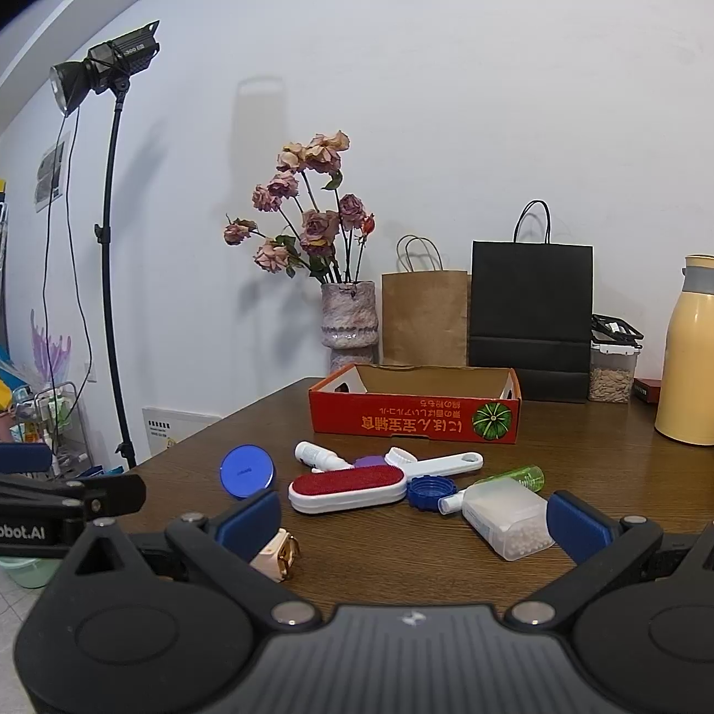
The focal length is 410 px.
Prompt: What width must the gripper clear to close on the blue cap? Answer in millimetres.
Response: 47

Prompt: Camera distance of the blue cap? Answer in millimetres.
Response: 427

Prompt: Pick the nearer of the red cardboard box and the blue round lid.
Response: blue round lid

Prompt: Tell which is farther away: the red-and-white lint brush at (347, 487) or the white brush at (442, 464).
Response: white brush

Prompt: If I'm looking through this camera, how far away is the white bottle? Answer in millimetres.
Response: 503

